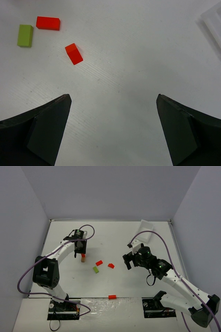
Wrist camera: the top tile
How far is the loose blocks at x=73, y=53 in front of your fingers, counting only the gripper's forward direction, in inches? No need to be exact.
7

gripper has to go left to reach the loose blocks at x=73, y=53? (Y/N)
Y

